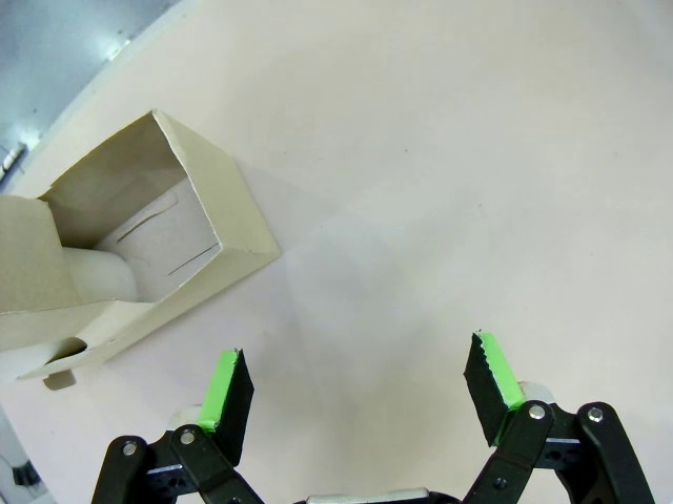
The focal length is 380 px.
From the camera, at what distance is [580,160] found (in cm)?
22.3

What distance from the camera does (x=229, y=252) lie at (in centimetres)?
16.6

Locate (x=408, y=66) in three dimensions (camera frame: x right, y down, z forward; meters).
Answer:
(0.051, -0.135, 0.243)

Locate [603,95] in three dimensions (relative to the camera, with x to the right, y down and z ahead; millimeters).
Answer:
(204, -124, 222)

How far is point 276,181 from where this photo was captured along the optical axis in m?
0.25

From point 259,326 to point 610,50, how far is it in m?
0.35

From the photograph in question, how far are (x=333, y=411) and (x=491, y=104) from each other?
0.765 feet

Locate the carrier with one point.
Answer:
(210, 189)

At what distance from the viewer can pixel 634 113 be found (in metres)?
0.22

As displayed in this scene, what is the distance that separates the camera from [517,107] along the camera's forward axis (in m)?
0.23

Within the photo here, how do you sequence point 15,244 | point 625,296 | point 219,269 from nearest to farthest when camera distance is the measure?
point 15,244 → point 219,269 → point 625,296

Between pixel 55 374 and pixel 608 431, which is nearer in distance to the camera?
pixel 608 431

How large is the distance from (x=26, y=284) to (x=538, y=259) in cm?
28.1

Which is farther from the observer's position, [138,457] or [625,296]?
[625,296]

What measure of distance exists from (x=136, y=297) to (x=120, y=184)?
0.297 ft

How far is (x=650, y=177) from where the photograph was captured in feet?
0.70

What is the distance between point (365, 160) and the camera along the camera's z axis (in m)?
0.24

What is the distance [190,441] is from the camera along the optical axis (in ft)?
0.28
